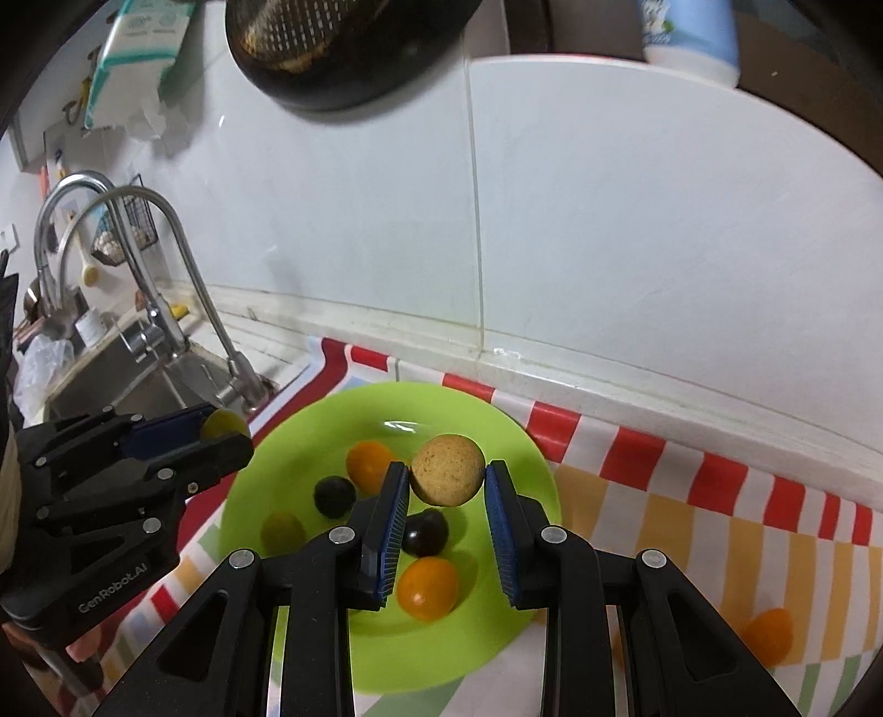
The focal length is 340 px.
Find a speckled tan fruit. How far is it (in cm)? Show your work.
Position in the image: (448, 464)
Endpoints: (411, 470), (484, 470)
Size in pixels = 484 - 411 = 73 px
True size: about 2.5 cm
Distance = focal length * true size / size in pixels = 340 * 2.5 / 73 = 11.6 cm
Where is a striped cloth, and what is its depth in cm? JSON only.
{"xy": [636, 501], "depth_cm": 19.2}
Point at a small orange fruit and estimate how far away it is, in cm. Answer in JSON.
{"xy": [427, 588], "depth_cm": 14.2}
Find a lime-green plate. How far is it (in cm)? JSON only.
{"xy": [397, 653], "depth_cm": 12.8}
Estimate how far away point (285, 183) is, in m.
0.237
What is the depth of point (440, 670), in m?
0.118
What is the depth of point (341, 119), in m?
0.178
